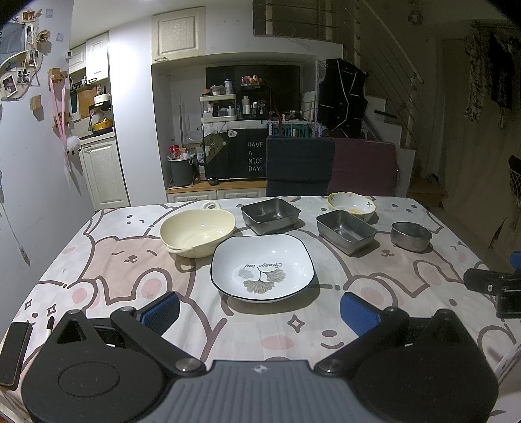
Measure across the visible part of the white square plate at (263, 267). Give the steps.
Real span ≈ 19.8 cm
Edges: (210, 271), (312, 265)
Span in pixels = √((312 − 210)² + (271 − 265)²) = 102 px
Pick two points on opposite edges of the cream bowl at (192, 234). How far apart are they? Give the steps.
Real span ≈ 17.8 cm
Edges: (165, 244), (234, 218)
Span in pixels = √((234 − 165)² + (244 − 218)²) = 74 px
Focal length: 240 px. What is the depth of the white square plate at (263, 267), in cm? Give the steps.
Depth = focal length × real span / span in pixels = 240 × 19.8 / 102 = 46.6 cm
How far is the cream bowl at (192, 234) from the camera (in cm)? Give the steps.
Depth = focal length × real span / span in pixels = 240 × 17.8 / 74 = 57.7 cm
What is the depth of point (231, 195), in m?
2.374
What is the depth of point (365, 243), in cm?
53.2
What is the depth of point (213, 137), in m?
2.133
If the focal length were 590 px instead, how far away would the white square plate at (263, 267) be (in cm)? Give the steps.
Depth = focal length × real span / span in pixels = 590 × 19.8 / 102 = 114.5 cm
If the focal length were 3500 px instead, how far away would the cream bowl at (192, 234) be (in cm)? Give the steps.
Depth = focal length × real span / span in pixels = 3500 × 17.8 / 74 = 841.9 cm
